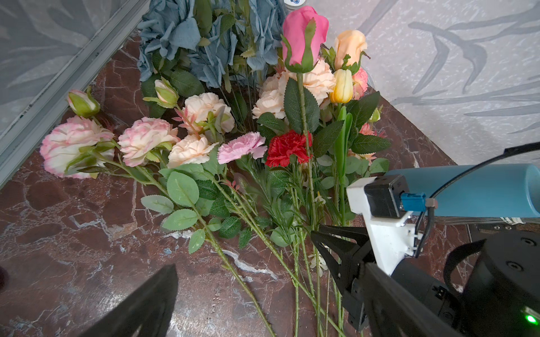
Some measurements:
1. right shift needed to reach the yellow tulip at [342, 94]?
Yes.
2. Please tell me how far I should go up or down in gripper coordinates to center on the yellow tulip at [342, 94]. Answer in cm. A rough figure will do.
Up: 5 centimetres.
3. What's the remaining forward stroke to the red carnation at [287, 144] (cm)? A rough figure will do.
Roughly 17 centimetres.
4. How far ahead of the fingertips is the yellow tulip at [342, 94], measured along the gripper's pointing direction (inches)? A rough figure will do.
Roughly 9 inches.
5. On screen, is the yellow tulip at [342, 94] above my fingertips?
Yes.
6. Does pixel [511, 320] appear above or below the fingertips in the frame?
Below.
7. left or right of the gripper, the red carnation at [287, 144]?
Right.
